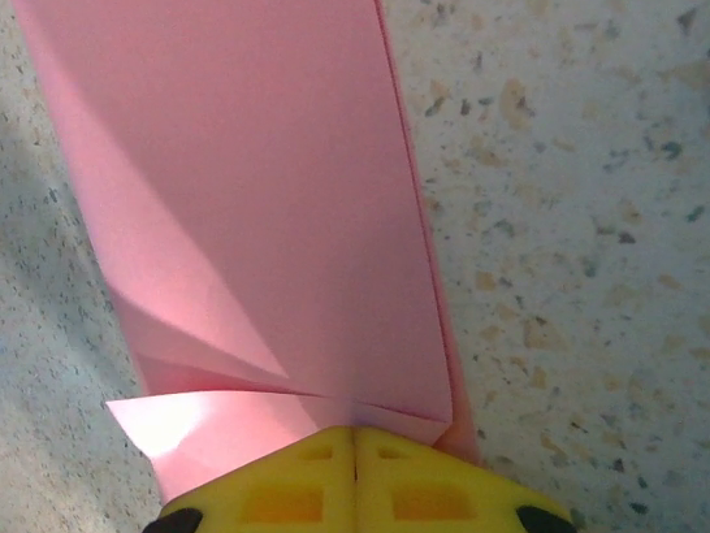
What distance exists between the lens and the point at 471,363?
75 millimetres

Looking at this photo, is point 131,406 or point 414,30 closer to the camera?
point 414,30

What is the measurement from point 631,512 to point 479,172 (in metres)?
0.048

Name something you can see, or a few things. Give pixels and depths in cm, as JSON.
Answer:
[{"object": "sheet", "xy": [259, 181], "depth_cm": 9.2}]

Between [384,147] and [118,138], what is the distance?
7.4 cm

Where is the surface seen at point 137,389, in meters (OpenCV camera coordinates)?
(-0.063, 0.036, 0.146)

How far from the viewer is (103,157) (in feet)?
0.407

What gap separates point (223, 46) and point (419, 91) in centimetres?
4.0

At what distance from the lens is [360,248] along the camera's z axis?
0.268ft

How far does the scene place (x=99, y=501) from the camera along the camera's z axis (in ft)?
0.621

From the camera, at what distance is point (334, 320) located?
0.089 metres

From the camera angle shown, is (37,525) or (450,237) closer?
(450,237)

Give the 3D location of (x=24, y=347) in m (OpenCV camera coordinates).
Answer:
(-0.132, 0.033, 0.201)

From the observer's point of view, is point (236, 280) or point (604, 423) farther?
point (236, 280)

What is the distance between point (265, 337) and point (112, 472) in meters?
0.113

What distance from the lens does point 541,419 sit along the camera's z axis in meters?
0.070

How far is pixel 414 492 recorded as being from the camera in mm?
72

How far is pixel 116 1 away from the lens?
10.5 cm
